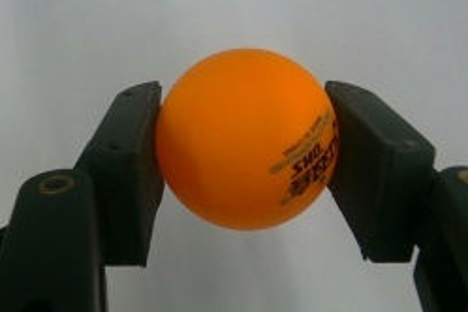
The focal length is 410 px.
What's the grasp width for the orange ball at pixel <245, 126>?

4.1 cm

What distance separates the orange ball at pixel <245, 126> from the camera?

8.6 cm

